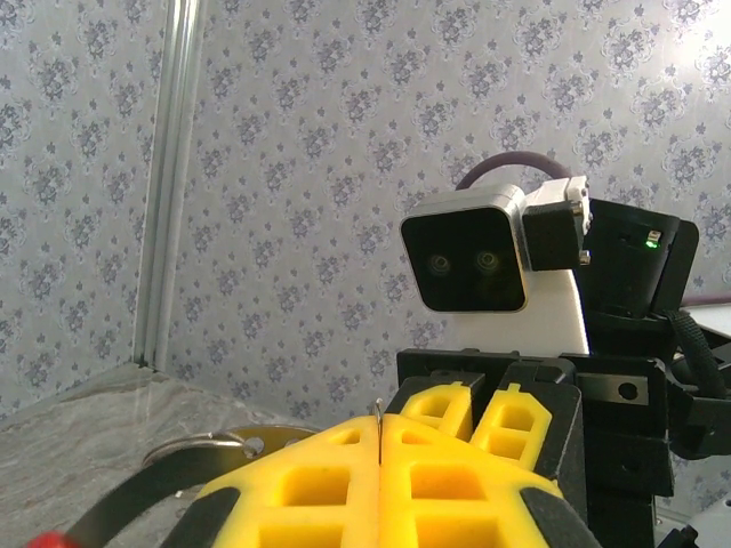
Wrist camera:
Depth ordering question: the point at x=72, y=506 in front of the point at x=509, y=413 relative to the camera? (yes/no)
no
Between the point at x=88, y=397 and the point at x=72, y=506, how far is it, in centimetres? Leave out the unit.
21.8
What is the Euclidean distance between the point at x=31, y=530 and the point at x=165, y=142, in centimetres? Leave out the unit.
56.1
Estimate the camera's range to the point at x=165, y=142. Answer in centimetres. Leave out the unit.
73.8
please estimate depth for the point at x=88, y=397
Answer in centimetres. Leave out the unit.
63.8
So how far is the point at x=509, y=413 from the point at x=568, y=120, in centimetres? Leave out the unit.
59.7
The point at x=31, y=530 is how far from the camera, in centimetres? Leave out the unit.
41.9
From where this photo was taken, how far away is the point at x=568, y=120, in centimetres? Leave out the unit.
61.9
